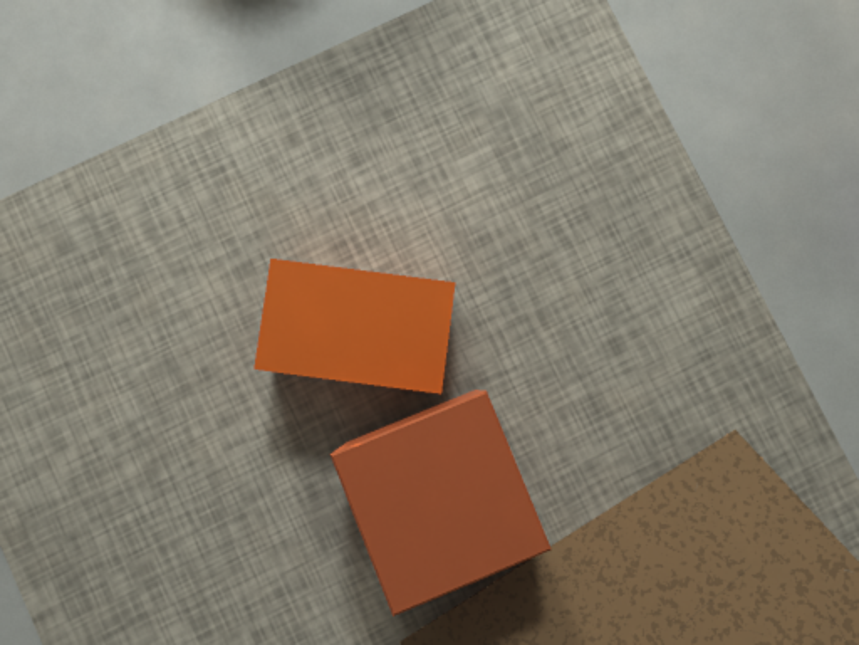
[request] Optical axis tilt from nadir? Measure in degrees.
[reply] 5
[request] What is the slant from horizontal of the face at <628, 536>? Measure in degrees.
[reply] 35
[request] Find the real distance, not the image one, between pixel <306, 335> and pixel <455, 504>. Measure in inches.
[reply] 3.1
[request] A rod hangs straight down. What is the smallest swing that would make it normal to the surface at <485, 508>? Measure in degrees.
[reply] 0
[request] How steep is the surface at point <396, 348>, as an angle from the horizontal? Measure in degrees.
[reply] 0
